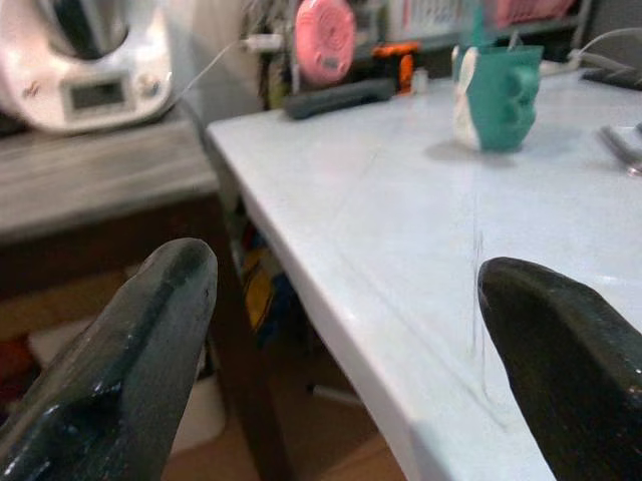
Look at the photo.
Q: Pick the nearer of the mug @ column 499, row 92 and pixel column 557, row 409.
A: Pixel column 557, row 409 is nearer.
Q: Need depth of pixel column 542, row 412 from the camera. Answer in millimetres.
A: About 76 mm.
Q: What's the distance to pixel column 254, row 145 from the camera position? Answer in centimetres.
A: 56.3 cm, roughly.
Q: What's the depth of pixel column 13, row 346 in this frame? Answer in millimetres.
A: It's 940 mm away.
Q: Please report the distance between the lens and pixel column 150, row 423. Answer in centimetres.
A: I'd say 6.6 cm.
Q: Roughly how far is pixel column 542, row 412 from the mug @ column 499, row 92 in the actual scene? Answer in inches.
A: 14.1 in or so.
